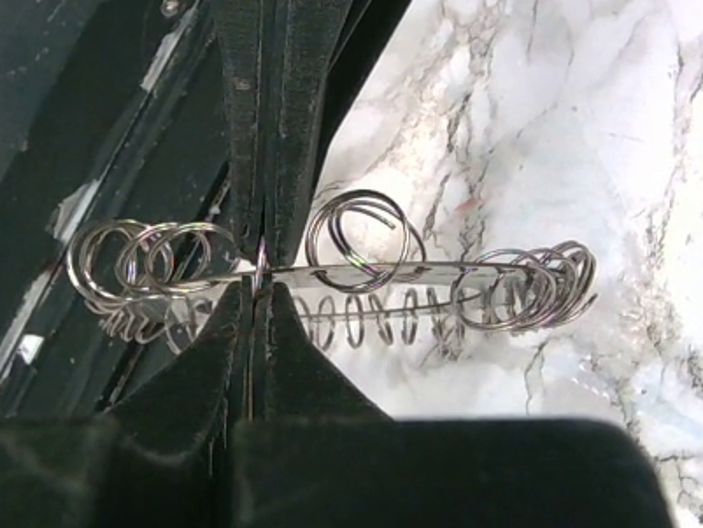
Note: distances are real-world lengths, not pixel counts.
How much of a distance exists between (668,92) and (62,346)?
0.324 meters

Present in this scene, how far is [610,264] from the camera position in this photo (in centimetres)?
30.8

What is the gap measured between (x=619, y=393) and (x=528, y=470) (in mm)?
289

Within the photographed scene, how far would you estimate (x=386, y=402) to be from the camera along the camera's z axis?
1.054 ft

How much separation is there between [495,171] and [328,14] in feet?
0.746

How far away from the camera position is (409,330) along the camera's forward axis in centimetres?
32.1

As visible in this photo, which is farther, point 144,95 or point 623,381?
point 144,95

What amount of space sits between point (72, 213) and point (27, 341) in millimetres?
74

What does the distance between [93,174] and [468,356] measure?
0.221m

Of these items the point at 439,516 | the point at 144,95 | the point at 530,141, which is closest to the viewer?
the point at 439,516

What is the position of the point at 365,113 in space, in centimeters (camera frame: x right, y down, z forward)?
(0.7, -7.5, 34.2)

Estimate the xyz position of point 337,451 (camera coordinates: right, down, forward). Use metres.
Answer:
(-0.001, 0.009, 0.034)

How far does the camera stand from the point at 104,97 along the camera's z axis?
0.375 meters

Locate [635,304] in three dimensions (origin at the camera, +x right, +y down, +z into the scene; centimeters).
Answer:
(11.9, 1.6, 30.4)

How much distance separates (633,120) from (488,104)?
0.209ft

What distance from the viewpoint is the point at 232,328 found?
0.115 metres

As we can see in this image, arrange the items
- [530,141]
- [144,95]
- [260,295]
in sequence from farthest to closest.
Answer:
[144,95], [530,141], [260,295]

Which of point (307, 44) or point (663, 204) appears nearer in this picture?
point (307, 44)

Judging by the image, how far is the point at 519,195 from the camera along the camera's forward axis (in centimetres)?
32.0

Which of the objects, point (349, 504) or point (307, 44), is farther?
point (307, 44)

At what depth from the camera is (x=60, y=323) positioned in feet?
1.194

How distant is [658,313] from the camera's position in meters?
0.302

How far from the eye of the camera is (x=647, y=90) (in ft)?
1.031
